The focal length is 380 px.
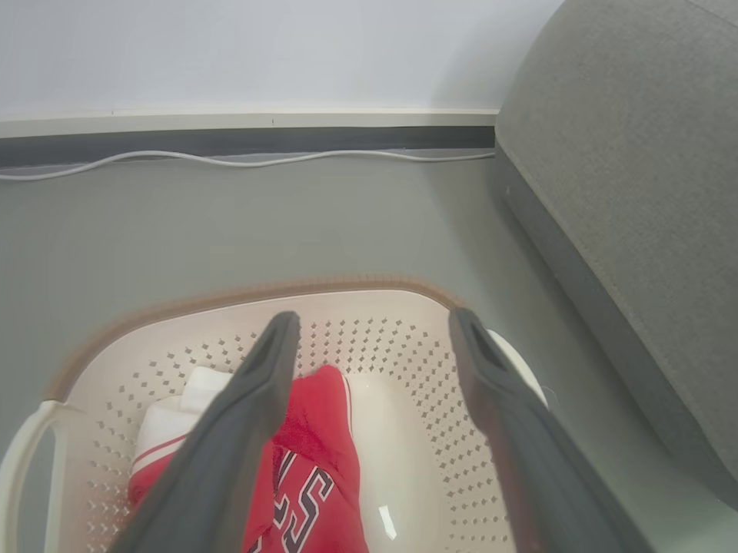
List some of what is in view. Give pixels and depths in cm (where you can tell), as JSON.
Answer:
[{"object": "basket", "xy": [259, 292], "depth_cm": 28.4}, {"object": "clothing", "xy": [320, 445], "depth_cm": 34.4}, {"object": "white cable", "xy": [197, 158]}]

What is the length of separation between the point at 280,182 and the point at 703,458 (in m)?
0.615

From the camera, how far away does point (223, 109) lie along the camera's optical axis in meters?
0.574

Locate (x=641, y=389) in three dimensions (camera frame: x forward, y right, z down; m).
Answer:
(0.377, 0.291, 0.120)

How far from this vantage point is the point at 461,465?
0.319 metres

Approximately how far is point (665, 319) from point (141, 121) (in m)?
0.686

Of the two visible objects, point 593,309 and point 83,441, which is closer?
point 83,441

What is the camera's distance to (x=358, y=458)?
0.347 metres

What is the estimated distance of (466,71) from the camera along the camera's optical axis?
2.027 ft

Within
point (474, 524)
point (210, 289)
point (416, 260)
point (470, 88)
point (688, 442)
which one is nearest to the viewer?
point (474, 524)

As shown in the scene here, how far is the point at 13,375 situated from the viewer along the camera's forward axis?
378 mm

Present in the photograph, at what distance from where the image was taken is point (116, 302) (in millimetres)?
440

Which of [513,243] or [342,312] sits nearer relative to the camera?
[342,312]

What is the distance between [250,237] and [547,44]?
44.1 cm

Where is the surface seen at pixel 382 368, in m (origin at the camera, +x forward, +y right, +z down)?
(0.393, 0.016, 0.096)

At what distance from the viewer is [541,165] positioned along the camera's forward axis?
0.462 metres

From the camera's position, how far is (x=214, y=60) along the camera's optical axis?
516mm

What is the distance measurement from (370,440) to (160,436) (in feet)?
0.621
